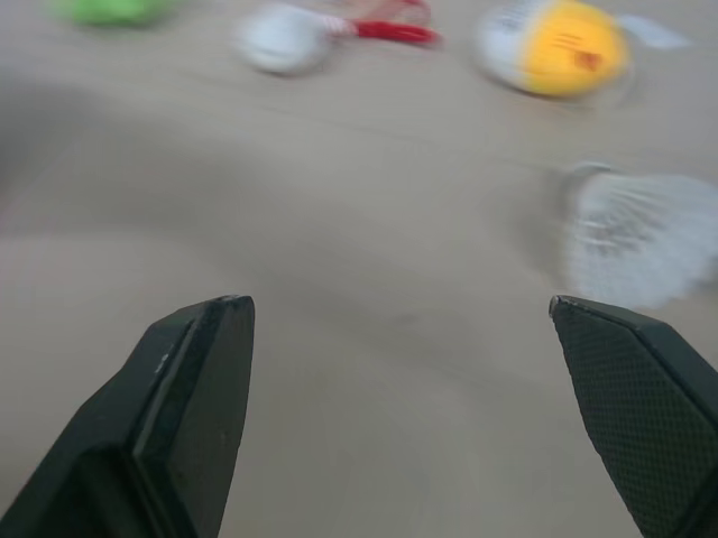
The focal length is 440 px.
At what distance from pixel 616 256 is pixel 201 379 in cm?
21.4

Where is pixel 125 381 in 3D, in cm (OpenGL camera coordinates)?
(-3.3, -1.6, -6.1)

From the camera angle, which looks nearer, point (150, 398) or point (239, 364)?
point (150, 398)

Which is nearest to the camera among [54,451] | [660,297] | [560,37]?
[54,451]

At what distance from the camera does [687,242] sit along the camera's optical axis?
0.215m

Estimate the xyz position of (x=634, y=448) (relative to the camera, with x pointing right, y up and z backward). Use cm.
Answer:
(4.5, -3.0, -7.2)

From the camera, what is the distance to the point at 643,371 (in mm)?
69

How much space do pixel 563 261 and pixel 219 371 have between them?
18.8cm

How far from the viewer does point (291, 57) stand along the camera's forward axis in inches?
13.63

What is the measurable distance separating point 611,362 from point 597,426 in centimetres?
1.5

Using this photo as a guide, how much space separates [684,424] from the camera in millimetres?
61

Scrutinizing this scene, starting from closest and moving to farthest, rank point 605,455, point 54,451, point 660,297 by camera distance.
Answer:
point 54,451, point 605,455, point 660,297

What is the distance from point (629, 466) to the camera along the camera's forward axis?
7.4 cm

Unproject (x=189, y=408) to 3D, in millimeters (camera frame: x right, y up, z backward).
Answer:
(-24, -19, -60)

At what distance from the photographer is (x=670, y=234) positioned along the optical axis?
0.218 meters

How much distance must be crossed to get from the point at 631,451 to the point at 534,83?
313 millimetres

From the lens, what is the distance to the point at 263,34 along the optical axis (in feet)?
1.119

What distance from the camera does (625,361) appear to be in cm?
7.4

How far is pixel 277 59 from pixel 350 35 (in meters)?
0.085

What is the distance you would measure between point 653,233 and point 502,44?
0.620 ft

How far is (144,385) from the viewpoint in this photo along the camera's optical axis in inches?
2.39

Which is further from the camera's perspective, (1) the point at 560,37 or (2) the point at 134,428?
(1) the point at 560,37

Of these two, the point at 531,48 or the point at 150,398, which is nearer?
the point at 150,398
